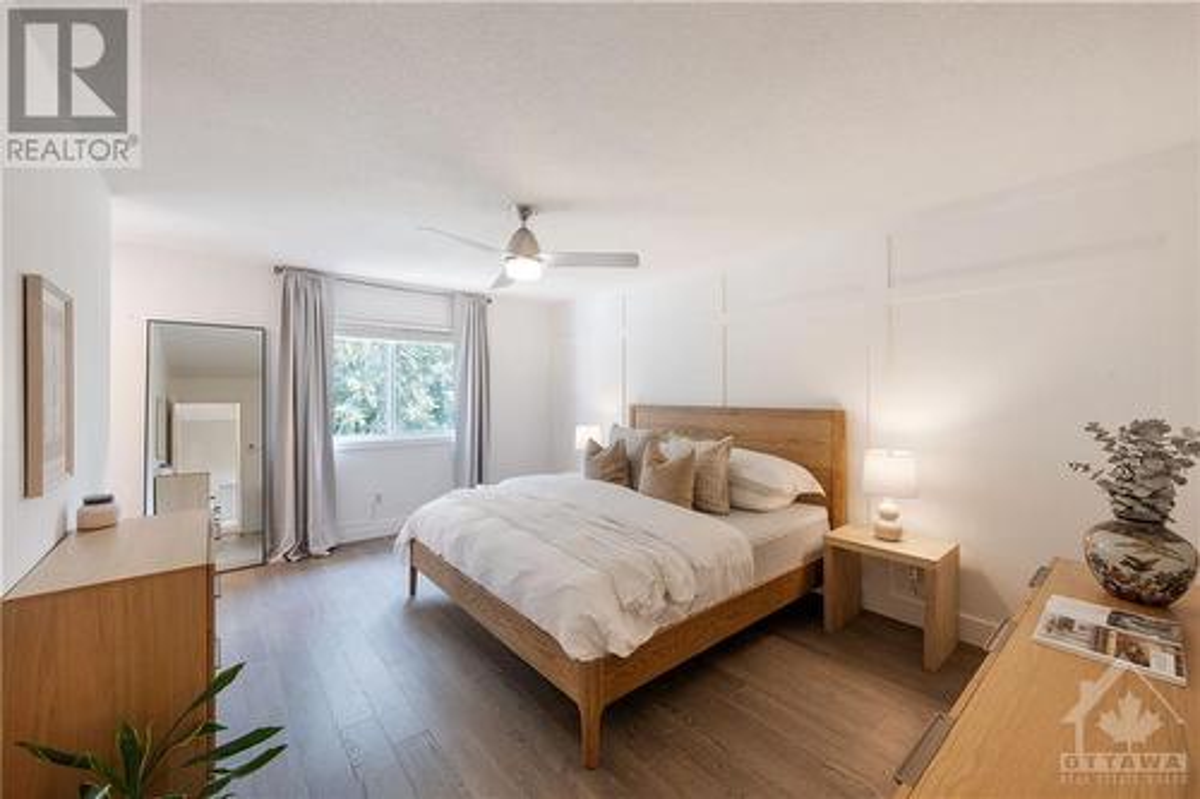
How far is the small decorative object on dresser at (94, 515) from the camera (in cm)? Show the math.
Opposite edges: (76, 512), (118, 512)
Physical size ≈ 16.3 cm
Apparent size = 118 − 76 = 42 px
Focal length ≈ 470 px
Depth = focal length × physical size ÷ apparent size = 470 × 16.3 ÷ 42 = 182.4 cm
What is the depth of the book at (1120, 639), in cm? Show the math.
Opposite edges: (1040, 613), (1185, 658)
Physical size ≈ 38.3 cm
Apparent size = √((1185 − 1040)² + (658 − 613)²) = 152 px
Depth = focal length × physical size ÷ apparent size = 470 × 38.3 ÷ 152 = 118.4 cm
